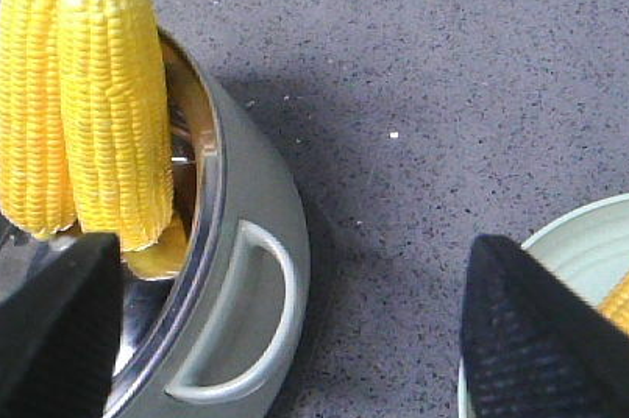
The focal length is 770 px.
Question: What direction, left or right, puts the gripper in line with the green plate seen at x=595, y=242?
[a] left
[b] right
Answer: [b]

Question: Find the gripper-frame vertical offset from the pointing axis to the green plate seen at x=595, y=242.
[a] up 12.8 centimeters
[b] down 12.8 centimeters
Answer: [b]

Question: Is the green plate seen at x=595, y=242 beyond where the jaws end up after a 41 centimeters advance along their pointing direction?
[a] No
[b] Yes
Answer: [a]

